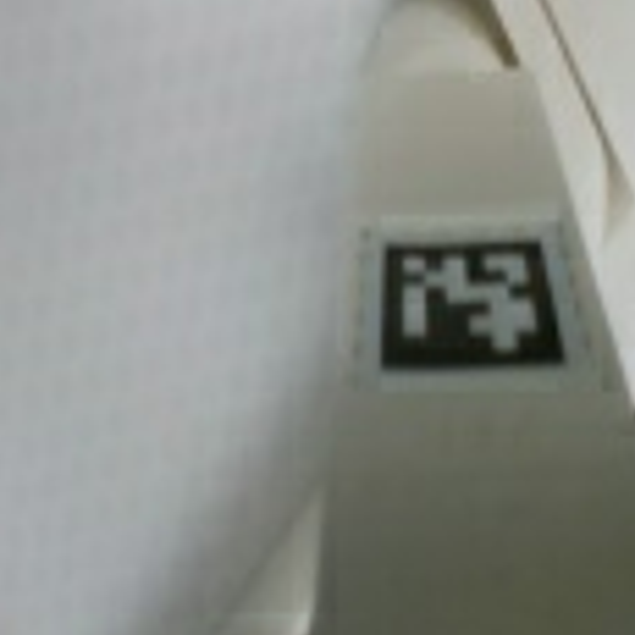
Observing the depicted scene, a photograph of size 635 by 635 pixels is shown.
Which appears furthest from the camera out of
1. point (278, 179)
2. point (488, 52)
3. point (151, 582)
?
point (151, 582)

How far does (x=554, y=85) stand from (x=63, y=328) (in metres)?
0.110

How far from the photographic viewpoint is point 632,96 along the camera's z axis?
16.0cm

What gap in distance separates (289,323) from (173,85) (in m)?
0.038

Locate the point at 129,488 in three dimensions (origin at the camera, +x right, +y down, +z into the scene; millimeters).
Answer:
(-42, 22, 207)

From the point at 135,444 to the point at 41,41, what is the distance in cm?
5.4

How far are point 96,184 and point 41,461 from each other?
3.9 centimetres

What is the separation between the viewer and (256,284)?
0.196 m

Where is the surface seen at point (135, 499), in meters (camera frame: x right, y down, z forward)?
(-0.041, 0.023, 0.208)

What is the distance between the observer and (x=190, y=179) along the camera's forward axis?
191 millimetres

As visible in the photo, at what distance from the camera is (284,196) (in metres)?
0.192

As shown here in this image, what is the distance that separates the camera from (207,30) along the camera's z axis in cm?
18.5

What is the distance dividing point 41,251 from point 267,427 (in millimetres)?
53

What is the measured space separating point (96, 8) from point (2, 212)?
0.033 metres

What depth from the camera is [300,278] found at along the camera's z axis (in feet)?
0.642

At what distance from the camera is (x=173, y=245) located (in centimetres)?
19.5

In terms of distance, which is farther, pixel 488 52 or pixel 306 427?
pixel 306 427

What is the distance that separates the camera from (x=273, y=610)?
17.4 cm

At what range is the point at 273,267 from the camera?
0.640 feet

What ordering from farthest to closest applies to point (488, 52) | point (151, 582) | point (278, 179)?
point (151, 582)
point (278, 179)
point (488, 52)

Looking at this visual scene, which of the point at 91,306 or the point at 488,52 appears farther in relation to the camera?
the point at 91,306

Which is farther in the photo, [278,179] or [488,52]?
[278,179]

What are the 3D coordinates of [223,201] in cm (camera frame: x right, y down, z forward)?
(-2.0, -1.4, 19.2)
